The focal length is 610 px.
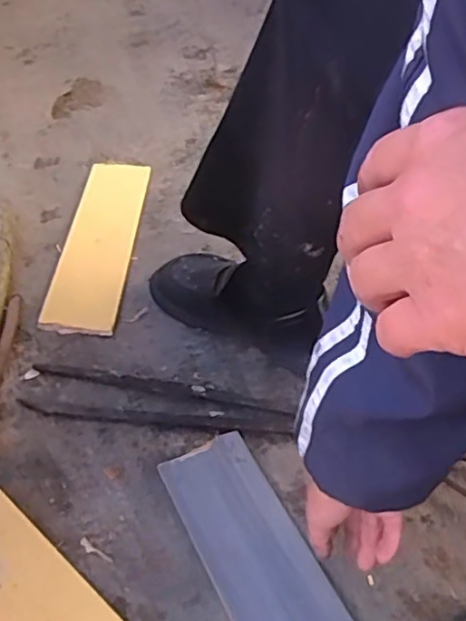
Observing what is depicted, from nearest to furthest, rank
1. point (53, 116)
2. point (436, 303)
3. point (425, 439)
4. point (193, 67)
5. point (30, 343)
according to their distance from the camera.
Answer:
point (436, 303)
point (425, 439)
point (30, 343)
point (53, 116)
point (193, 67)

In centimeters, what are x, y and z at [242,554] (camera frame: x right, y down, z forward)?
(0.9, 21.4, 53.6)

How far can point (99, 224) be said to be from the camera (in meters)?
0.82

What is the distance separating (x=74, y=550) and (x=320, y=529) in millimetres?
218

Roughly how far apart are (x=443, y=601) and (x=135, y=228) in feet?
1.88

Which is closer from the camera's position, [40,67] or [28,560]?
[28,560]

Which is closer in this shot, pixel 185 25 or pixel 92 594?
pixel 92 594

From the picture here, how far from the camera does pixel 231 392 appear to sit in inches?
25.49

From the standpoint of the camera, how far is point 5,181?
0.90m

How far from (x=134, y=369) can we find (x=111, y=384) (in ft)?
0.10

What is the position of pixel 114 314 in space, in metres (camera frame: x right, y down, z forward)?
(-0.139, 0.004, 0.727)

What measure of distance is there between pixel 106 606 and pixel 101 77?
910mm

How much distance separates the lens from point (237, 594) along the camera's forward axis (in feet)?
1.68

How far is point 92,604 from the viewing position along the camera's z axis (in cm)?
49.9

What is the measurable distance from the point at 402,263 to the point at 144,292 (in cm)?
58.0

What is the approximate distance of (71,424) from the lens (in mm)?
619

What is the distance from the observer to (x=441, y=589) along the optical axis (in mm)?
519

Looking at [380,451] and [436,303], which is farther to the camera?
[380,451]

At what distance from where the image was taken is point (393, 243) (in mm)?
191

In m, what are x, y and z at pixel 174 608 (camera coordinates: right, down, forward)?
(-0.047, 0.244, 0.504)

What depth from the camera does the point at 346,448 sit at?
381mm

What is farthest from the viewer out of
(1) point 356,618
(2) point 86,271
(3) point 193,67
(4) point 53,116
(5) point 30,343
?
(3) point 193,67

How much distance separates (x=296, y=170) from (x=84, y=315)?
1.115ft
